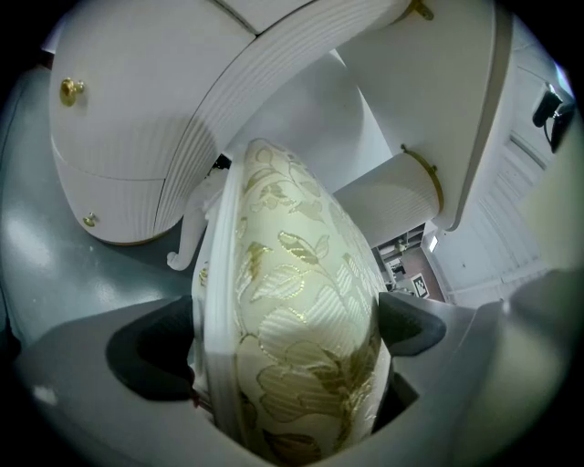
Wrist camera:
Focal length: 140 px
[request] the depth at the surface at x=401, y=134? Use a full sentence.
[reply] By my estimate, the surface at x=401, y=134 is 15 inches from the camera.
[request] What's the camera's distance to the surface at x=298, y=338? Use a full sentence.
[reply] The distance between the lens and the surface at x=298, y=338 is 2 inches.
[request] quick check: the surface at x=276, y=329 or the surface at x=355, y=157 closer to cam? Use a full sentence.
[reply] Weighing the surface at x=276, y=329 against the surface at x=355, y=157 for camera distance, the nearer is the surface at x=276, y=329.
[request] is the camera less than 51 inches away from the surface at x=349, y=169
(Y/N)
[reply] Y.
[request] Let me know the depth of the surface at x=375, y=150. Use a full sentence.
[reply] The estimated depth of the surface at x=375, y=150 from the camera is 22 inches.
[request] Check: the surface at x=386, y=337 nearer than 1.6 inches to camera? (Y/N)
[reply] N.
